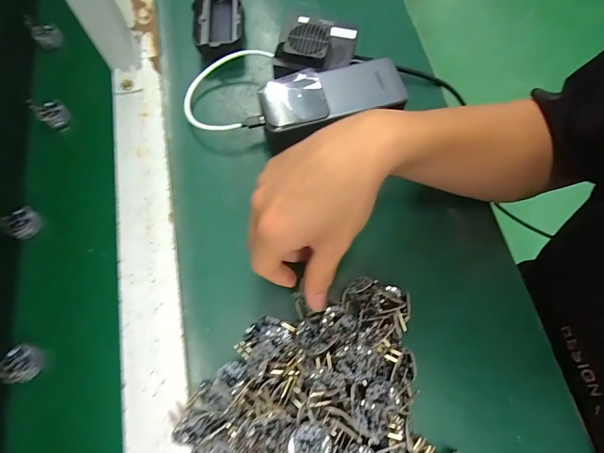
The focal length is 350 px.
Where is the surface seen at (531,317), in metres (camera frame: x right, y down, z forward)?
(0.196, 0.078, 0.296)

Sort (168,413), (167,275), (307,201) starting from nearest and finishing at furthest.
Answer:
(307,201) < (168,413) < (167,275)

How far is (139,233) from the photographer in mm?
315

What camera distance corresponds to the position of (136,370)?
279mm

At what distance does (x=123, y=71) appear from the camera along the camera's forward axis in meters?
0.368

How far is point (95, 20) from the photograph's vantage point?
1.051 ft

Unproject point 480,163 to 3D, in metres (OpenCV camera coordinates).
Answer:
(0.142, -0.050, 0.277)

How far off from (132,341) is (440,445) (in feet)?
0.849

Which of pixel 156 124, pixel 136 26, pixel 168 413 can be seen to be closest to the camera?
pixel 168 413

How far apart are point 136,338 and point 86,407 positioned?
8.8 cm

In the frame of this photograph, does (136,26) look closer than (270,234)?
No

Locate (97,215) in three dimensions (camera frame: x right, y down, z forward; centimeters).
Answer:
(-23.1, -1.2, 39.2)

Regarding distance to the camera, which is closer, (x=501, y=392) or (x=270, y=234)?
(x=270, y=234)

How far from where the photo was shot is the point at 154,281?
0.986 feet

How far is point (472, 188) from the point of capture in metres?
0.299

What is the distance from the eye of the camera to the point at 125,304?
0.971 feet

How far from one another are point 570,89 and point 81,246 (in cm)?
47.4

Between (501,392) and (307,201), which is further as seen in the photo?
(501,392)

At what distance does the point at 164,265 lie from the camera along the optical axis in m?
0.306

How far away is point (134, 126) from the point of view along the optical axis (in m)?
0.352

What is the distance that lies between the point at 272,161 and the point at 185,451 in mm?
226

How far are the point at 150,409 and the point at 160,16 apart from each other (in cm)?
40.1

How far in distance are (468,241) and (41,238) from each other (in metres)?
0.422
